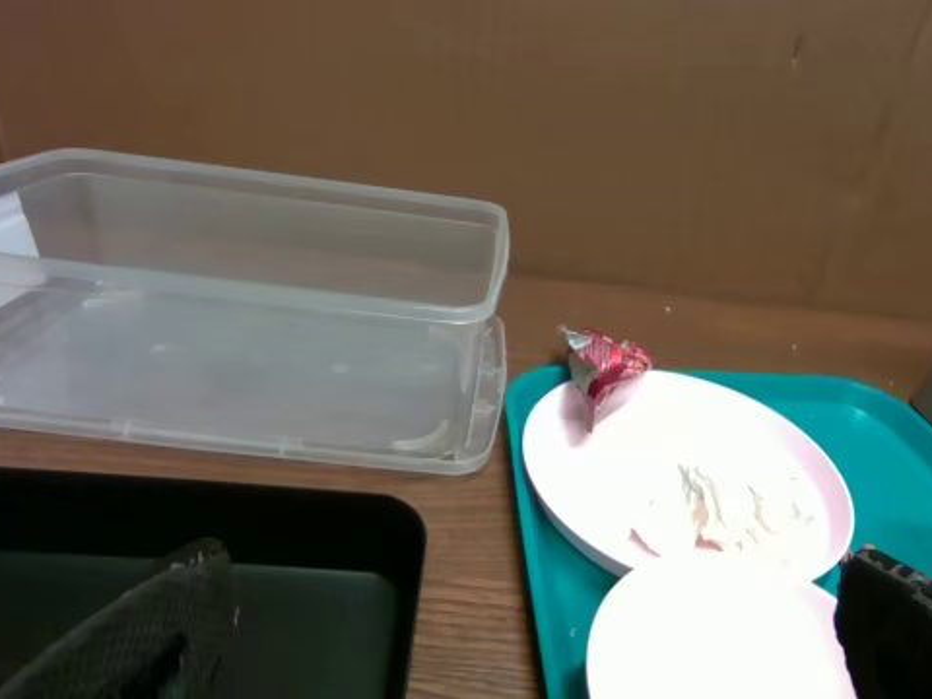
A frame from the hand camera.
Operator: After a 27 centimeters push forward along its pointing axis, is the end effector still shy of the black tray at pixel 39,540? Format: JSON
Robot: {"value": false}
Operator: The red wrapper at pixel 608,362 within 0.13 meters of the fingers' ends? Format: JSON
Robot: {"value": false}
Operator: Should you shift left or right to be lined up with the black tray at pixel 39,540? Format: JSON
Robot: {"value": "left"}
